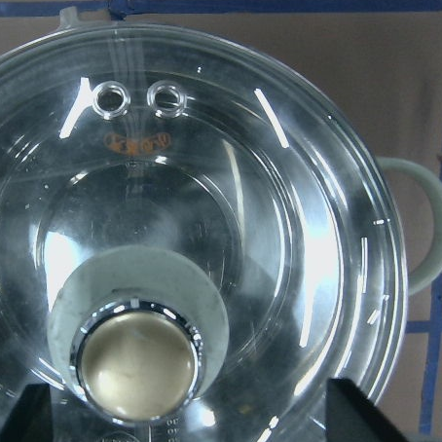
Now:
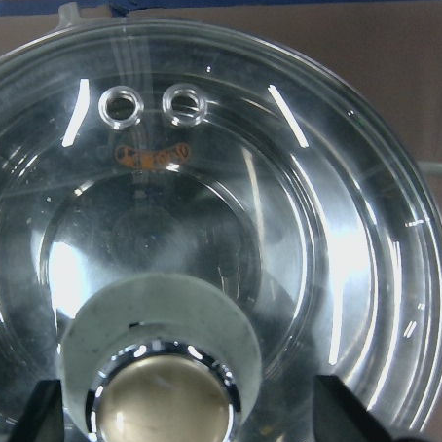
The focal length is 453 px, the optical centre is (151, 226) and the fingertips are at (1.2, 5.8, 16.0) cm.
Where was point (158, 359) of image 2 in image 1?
[135, 315]
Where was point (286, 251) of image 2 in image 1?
[266, 241]
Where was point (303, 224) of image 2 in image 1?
[281, 216]
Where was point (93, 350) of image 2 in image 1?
[80, 313]
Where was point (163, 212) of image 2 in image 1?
[152, 203]
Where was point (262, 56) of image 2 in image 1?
[238, 59]
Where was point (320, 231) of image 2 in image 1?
[297, 223]
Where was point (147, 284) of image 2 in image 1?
[129, 255]
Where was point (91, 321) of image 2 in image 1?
[78, 286]
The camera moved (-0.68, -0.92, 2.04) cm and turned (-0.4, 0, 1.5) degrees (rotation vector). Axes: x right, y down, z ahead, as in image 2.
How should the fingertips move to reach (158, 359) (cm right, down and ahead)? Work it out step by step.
In image 1: (135, 315)
Lens distortion: small
Corrected for the turn = (135, 315) rotated by (0.4, 0, -1.5) degrees = (137, 312)
Disparity in y = 312 − 359 = -47 px
Pixels from centre = 312 − 226 = 86 px
Depth = (focal length × move down − pixels from centre × move ahead) ÷ disparity = (453 × (-0.92) − 86 × 2.04) ÷ (-47) = (-416.76 − 175.44) ÷ (-47) = -592.2 ÷ (-47) = 12.6 cm
Right of the camera = (x − centre x) × depth ÷ focal length = (158 − 151) × 12.6 ÷ 453 = 0.2 cm
Down from the camera = (y − centre y) × depth ÷ focal length = (359 − 226) × 12.6 ÷ 453 = 3.7 cm
From the fingertips = (right, down, depth) − fingertips = (0.2, 3.7, 12.6) − (1.2, 5.8, 16.0) = (-1.0, -2.1, -3.4) cm
If I closed now, would that point be between the fingertips? no
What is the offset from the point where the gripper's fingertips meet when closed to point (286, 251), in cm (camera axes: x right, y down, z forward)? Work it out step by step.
In image 1: (266, 241)
Lens distortion: small
Corrected for the turn = (266, 241) rotated by (0.4, 0, -1.5) degrees = (266, 235)
Disparity in x = 266 − 286 = -20 px
Pixels from centre = 266 − 151 = 115 px
Depth = (focal length × move right − pixels from centre × move ahead) ÷ disparity = (453 × (-0.68) − 115 × 2.04) ÷ (-20) = (-308.04 − 234.6) ÷ (-20) = -542.64 ÷ (-20) = 27.1 cm
Right of the camera = (x − centre x) × depth ÷ focal length = (286 − 151) × 27.1 ÷ 453 = 8.1 cm
Down from the camera = (y − centre y) × depth ÷ focal length = (251 − 226) × 27.1 ÷ 453 = 1.5 cm
From the fingertips = (right, down, depth) − fingertips = (8.1, 1.5, 27.1) − (1.2, 5.8, 16.0) = (6.9, -4.3, 11.1) cm
If I closed now, would that point be between the fingertips? no
